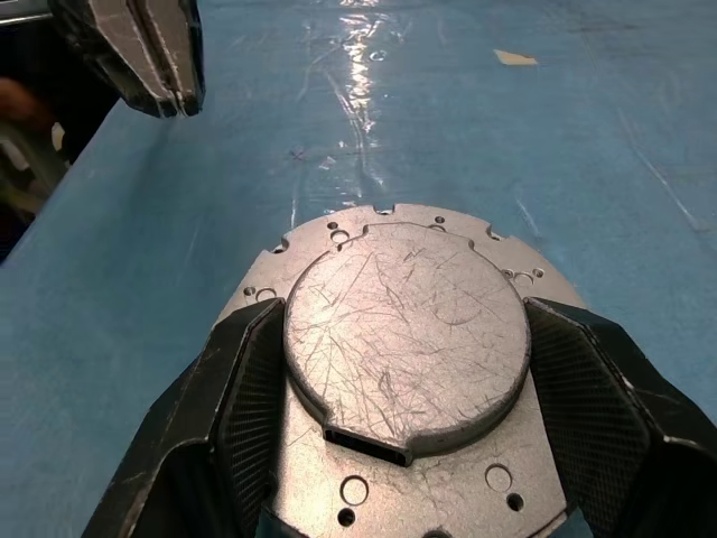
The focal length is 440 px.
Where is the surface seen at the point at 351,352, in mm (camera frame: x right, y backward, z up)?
(0, -90, -17)

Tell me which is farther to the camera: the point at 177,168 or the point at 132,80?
the point at 177,168

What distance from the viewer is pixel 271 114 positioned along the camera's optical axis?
272 millimetres

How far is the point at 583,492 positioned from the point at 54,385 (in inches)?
6.24

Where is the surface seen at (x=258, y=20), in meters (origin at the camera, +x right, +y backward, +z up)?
(-0.087, -0.401, 0.229)

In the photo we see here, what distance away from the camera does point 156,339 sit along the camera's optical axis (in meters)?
0.158

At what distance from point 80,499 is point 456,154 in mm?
215

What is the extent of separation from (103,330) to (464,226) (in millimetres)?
134

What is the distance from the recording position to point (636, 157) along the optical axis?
0.226m

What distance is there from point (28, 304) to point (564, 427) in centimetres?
19.4

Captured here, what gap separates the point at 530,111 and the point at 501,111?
1.7 centimetres

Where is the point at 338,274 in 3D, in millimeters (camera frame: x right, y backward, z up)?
(-3, -104, -1)

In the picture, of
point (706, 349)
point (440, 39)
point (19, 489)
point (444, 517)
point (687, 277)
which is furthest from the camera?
point (440, 39)

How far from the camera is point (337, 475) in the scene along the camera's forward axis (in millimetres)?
79

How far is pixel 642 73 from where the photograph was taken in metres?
0.294

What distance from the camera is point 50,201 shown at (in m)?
0.226

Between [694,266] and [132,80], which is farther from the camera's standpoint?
[694,266]

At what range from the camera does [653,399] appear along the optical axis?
0.063 meters

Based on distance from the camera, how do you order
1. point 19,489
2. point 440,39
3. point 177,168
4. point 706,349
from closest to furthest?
point 19,489, point 706,349, point 177,168, point 440,39

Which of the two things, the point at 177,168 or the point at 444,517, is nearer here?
the point at 444,517

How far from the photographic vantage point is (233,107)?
28.3cm

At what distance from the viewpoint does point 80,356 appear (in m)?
0.154

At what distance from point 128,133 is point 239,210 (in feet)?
0.384
